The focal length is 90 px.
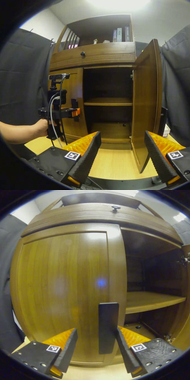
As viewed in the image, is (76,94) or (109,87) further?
(109,87)

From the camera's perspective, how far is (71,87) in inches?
17.44

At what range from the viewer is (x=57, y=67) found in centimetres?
46.5

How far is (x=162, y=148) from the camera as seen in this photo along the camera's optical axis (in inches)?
2.55

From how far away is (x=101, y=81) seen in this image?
0.732 m

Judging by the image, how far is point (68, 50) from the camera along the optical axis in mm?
439

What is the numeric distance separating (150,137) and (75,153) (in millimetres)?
106

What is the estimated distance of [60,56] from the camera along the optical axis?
45.8 centimetres

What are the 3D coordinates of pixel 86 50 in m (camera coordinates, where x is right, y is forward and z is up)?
(-0.059, 0.399, 0.248)

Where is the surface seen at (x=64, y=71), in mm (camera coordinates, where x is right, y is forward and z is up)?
(-170, 452, 140)

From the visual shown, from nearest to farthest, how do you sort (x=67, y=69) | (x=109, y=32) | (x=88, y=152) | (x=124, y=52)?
(x=88, y=152) → (x=124, y=52) → (x=67, y=69) → (x=109, y=32)

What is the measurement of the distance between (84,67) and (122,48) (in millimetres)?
205

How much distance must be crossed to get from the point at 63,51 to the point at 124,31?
1.434 feet

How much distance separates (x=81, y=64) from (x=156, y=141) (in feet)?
1.416

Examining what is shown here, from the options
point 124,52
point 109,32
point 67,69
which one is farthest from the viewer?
point 109,32

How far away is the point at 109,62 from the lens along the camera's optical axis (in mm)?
362

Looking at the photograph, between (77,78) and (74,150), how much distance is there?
0.383 meters

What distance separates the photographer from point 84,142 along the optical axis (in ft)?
0.358

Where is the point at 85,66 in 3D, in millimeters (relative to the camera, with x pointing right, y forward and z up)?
(-54, 414, 153)

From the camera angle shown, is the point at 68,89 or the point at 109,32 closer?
the point at 68,89

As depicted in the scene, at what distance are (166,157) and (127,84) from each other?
2.225 ft

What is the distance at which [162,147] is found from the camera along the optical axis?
0.066m
